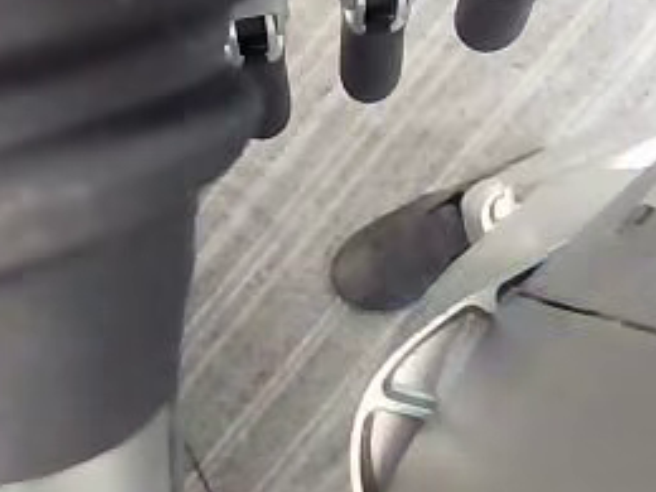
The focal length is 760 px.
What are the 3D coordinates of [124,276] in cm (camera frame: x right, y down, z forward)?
(-1.4, 0.2, 5.2)

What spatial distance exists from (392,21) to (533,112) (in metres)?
0.447

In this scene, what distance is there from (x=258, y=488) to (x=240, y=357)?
0.341ft

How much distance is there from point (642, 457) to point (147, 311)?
67 millimetres

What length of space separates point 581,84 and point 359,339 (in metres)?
0.251

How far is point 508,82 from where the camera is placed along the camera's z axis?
2.031 feet

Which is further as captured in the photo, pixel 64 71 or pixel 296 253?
pixel 296 253

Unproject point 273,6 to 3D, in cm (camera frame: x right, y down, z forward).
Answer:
(-1.2, -5.3, 17.0)

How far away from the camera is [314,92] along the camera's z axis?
0.617 m

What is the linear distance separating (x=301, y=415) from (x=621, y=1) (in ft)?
1.286

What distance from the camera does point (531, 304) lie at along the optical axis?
0.455 feet

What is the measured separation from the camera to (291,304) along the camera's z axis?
24.00 inches

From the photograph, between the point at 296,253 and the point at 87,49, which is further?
the point at 296,253

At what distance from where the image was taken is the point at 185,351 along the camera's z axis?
610mm

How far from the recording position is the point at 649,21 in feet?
2.045

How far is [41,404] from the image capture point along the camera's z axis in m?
0.051

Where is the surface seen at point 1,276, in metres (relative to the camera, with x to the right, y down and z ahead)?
(-0.021, 0.002, 0.046)

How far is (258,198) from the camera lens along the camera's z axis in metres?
0.613

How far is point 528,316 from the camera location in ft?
0.445
